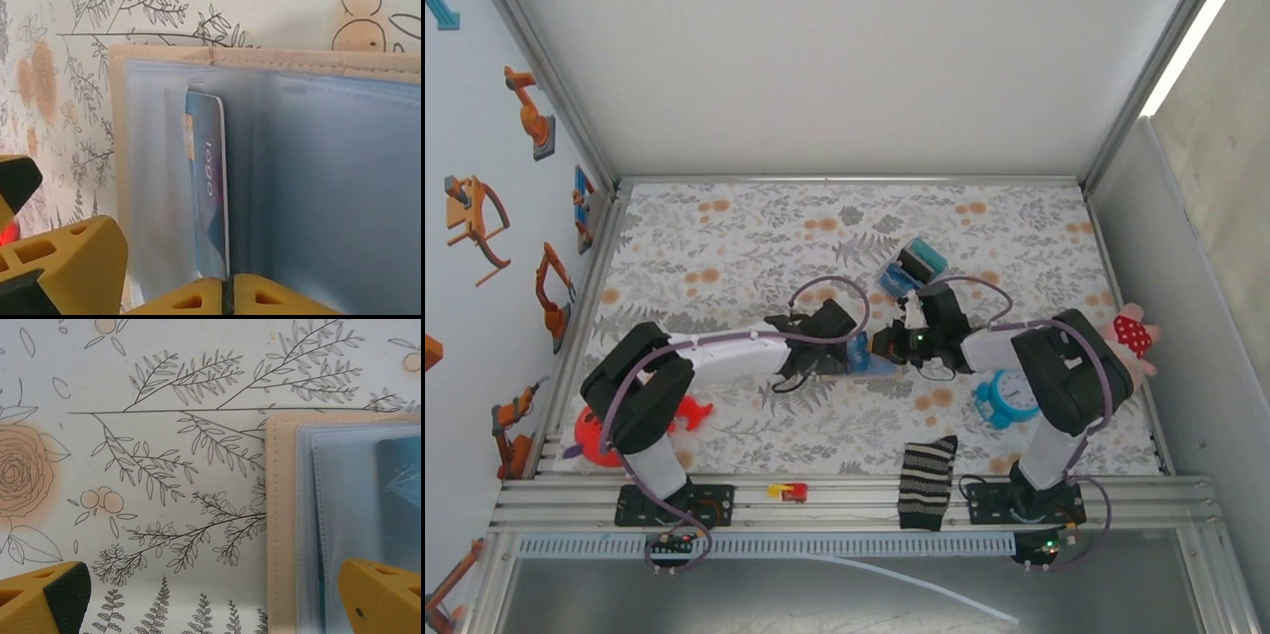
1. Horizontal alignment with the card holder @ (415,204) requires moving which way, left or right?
right
